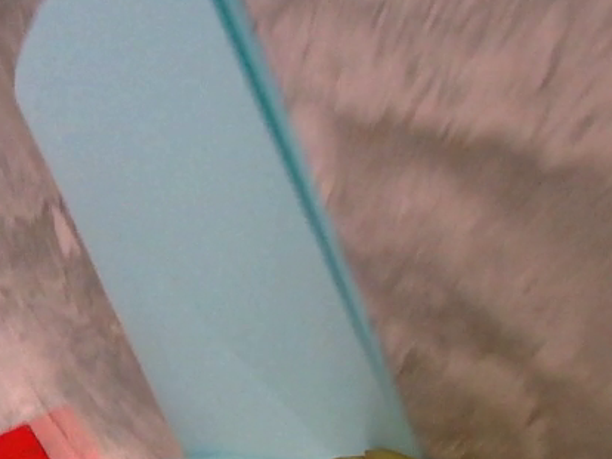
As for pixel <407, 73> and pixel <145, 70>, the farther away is pixel <145, 70>.
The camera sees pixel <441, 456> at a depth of 7.8 cm.
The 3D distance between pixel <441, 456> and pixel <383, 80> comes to 5.1 cm.
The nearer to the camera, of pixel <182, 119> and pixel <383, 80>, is pixel <383, 80>.
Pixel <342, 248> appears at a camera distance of 8.2 cm.
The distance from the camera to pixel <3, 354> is 44.2 cm.
